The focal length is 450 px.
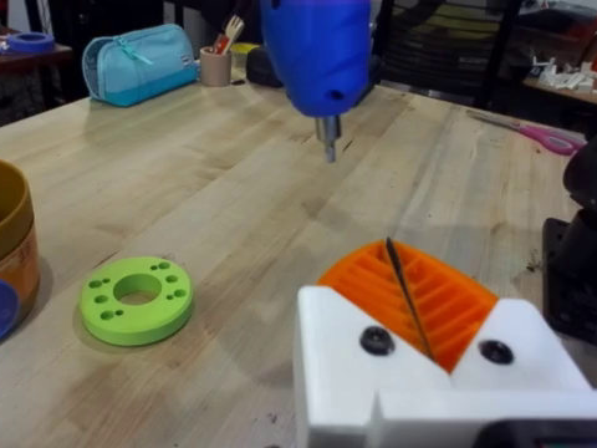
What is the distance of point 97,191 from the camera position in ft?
1.616

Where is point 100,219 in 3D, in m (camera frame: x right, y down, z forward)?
(-0.202, -0.004, 0.452)

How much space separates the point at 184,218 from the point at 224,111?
0.973 ft

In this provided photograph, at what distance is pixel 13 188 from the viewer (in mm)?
354

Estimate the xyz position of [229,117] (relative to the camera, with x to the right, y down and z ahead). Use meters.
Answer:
(-0.107, -0.164, 0.697)

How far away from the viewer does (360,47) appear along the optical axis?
184mm

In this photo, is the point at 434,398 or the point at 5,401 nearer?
the point at 434,398

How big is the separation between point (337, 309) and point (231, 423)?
8.14 inches

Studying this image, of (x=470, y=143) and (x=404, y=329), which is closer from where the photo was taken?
(x=404, y=329)

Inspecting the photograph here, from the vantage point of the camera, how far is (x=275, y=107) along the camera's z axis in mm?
751

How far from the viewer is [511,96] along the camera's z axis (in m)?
1.967

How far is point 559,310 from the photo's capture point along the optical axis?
1.329 ft

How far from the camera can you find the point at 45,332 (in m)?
0.332

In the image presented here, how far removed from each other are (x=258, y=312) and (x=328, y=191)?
0.222 meters

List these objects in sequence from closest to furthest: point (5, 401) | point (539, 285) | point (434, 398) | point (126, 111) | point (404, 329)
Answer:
point (434, 398) < point (404, 329) < point (5, 401) < point (539, 285) < point (126, 111)

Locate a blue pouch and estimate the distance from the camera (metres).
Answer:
(137, 62), 0.707 metres

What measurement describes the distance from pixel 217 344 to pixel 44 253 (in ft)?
0.621

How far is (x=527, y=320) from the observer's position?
125mm

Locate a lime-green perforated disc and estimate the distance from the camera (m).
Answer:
(136, 299), 0.365 m
